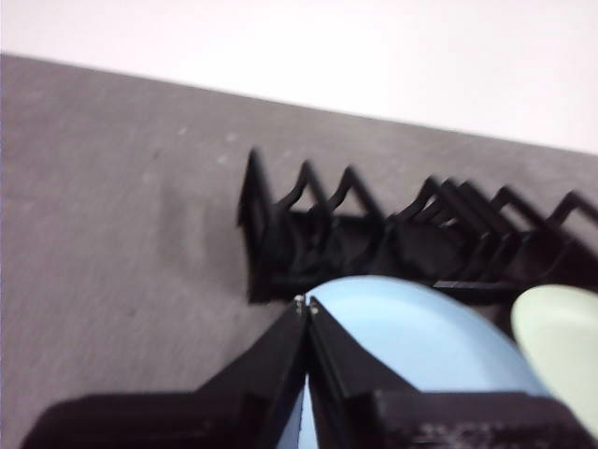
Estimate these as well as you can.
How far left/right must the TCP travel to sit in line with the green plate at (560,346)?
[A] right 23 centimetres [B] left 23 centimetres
[A] right 23 centimetres
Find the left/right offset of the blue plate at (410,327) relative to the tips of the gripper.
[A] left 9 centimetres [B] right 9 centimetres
[B] right 9 centimetres
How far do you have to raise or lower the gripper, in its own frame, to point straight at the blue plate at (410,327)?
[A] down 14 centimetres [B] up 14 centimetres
[A] down 14 centimetres
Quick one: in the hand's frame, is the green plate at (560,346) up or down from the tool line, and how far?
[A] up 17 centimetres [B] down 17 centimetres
[B] down 17 centimetres
